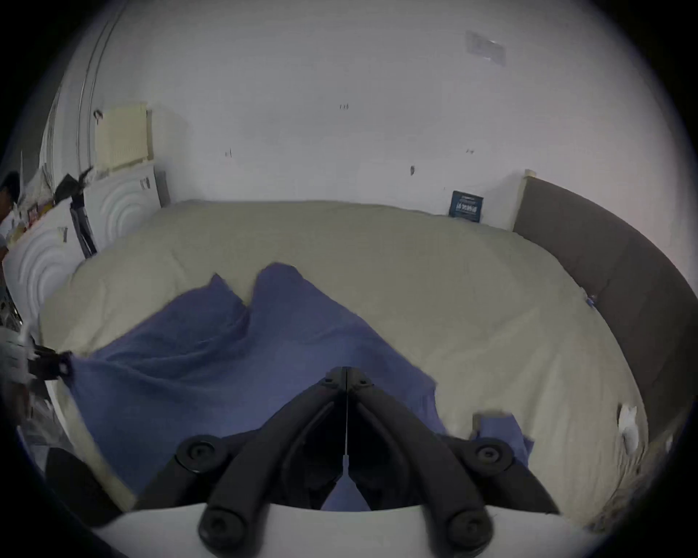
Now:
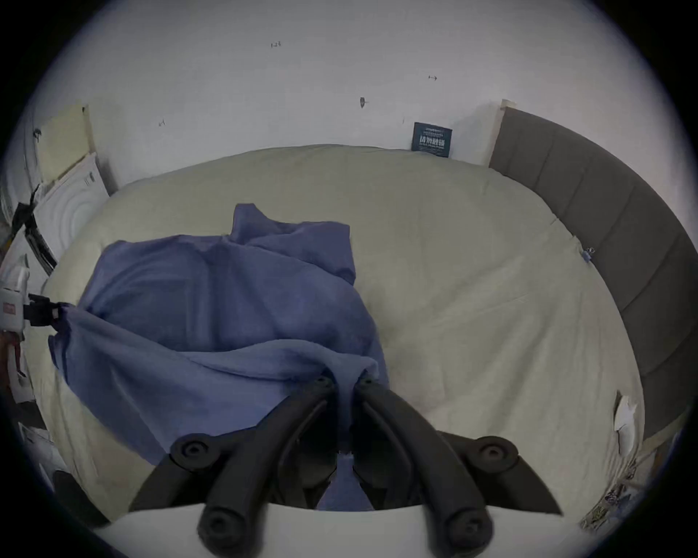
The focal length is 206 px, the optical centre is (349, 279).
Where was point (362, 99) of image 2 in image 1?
[412, 168]
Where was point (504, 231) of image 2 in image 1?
[524, 288]
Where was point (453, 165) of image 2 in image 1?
[483, 229]
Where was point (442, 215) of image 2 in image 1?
[481, 276]
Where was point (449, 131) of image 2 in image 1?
[481, 199]
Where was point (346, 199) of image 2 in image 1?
[413, 259]
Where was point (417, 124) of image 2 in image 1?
[455, 193]
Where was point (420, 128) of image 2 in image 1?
[457, 196]
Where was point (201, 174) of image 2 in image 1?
[270, 211]
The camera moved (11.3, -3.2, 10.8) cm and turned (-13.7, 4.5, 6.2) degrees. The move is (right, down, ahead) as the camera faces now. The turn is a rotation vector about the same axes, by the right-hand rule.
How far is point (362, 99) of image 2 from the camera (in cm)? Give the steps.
In image 1: (412, 168)
Lens distortion: too large to triangulate
Depth by eye ≈ 60.6 cm
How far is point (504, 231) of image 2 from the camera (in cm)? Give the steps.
In image 1: (524, 288)
Lens distortion: too large to triangulate
Depth by eye ≈ 31.6 cm
